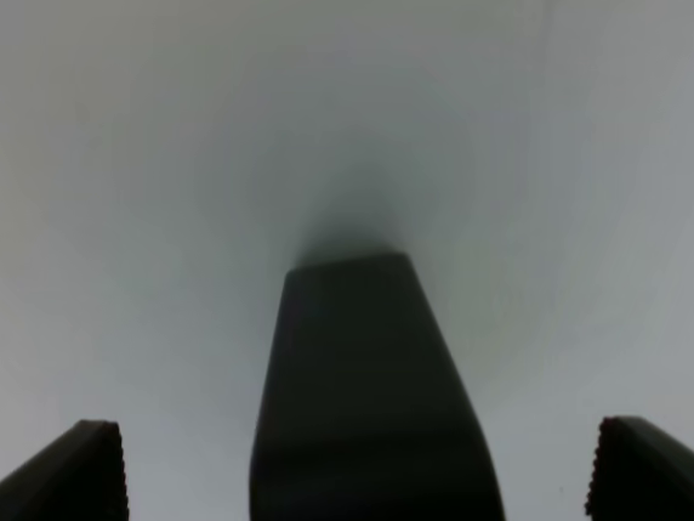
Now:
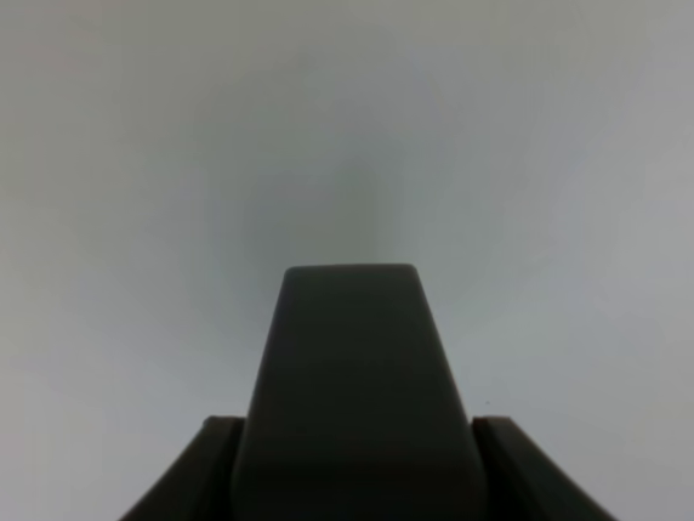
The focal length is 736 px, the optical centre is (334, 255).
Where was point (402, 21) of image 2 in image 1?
[435, 51]
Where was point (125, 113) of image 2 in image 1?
[128, 169]
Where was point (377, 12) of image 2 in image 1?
[407, 43]
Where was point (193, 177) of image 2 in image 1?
[206, 238]
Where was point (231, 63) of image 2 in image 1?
[244, 108]
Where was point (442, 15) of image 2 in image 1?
[481, 42]
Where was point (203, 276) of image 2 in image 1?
[220, 350]
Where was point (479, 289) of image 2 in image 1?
[541, 356]
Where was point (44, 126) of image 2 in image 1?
[39, 188]
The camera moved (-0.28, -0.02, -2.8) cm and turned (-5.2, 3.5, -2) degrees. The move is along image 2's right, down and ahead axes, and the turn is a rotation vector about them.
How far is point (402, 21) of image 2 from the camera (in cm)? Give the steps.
Match in image 1: (435, 51)
Lens distortion: small
With the camera's turn undone = (435, 51) rotated by (5.2, -3.5, 2) degrees = (400, -18)
Disparity in y = -18 - 21 = -39 px
Pixels from centre = -18 - 255 = -273 px
Depth = (focal length * move down - pixels from centre * move ahead) / disparity = (736 * (-0.02) - (-273) * (-2.8)) / (-39) = (-14.72 - 764.4) / (-39) = -779.12 / (-39) = 20.0 cm
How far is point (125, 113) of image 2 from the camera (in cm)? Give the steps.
Match in image 1: (128, 169)
Lens distortion: small
With the camera's turn undone = (128, 169) rotated by (5.2, -3.5, 2) degrees = (79, 90)
Disparity in x = 79 - 125 = -46 px
Pixels from centre = 79 - 334 = -255 px
Depth = (focal length * move right - pixels from centre * move ahead) / disparity = (736 * (-0.28) - (-255) * (-2.8)) / (-46) = (-206.08 - 714) / (-46) = -920.08 / (-46) = 20.0 cm
